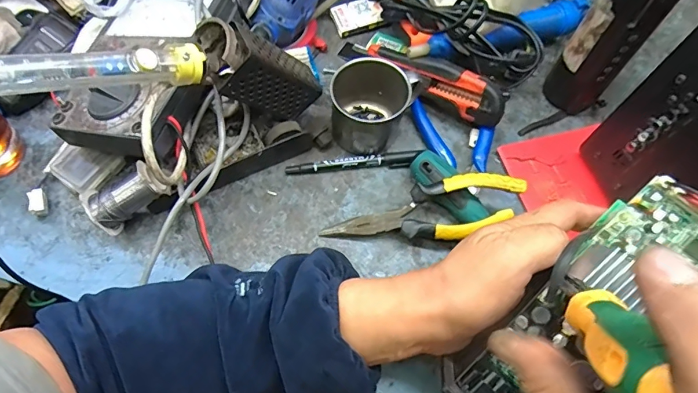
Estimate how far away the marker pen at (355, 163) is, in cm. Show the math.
Opposite edges: (284, 170), (416, 158)
True size parallel to the image plane ≈ 12.4 cm
Size in the image = √((416 − 284)² + (170 − 158)²) = 133 px
Focal length ≈ 440 px
Depth = focal length × true size ÷ size in the image = 440 × 12.4 ÷ 133 = 41.0 cm
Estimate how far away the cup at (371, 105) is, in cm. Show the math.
Opposite edges: (371, 57), (371, 154)
True size parallel to the image plane ≈ 9.0 cm
Size in the image = 154 − 57 = 97 px
Depth = focal length × true size ÷ size in the image = 440 × 9.0 ÷ 97 = 40.8 cm
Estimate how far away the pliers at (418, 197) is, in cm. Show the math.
Opposite edges: (319, 235), (527, 183)
True size parallel to the image plane ≈ 18.0 cm
Size in the image = √((527 − 319)² + (235 − 183)²) = 214 px
Depth = focal length × true size ÷ size in the image = 440 × 18.0 ÷ 214 = 37.0 cm
